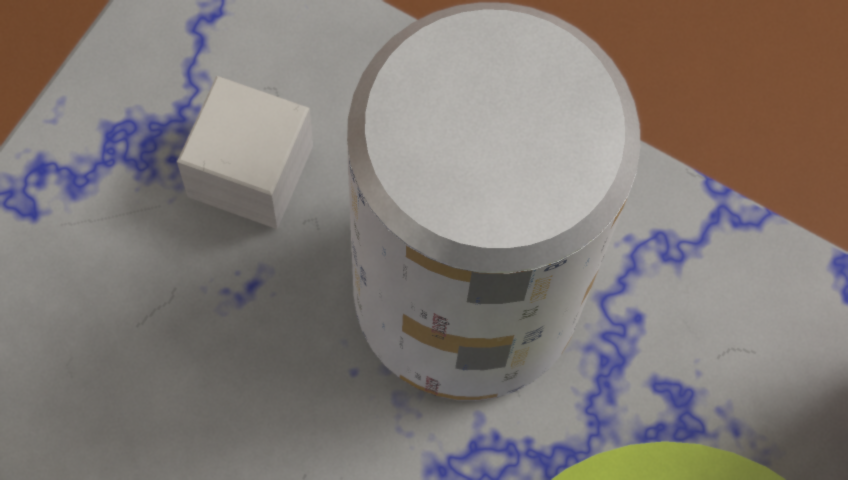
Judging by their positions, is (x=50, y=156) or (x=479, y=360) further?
(x=50, y=156)

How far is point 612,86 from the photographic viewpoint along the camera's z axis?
0.361 metres

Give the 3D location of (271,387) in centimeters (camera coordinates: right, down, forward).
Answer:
(-4.4, 4.2, 46.0)

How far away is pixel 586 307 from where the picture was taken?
0.471 m

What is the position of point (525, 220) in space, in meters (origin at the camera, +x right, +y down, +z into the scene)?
(0.022, -0.004, 0.349)

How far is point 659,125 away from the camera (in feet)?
4.312

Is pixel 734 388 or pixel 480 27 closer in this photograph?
pixel 480 27

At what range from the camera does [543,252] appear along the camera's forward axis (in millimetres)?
349

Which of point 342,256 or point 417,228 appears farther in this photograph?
point 342,256

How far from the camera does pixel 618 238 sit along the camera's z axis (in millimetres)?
479

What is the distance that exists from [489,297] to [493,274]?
16 millimetres

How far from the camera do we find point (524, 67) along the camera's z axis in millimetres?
362

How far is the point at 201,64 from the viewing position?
49.4 centimetres

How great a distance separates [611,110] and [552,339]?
8.5cm

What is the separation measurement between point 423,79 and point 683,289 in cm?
14.6

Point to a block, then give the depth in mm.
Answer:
(246, 152), 454 mm

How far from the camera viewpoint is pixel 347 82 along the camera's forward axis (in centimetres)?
49.4

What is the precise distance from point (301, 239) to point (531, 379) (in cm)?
8.1
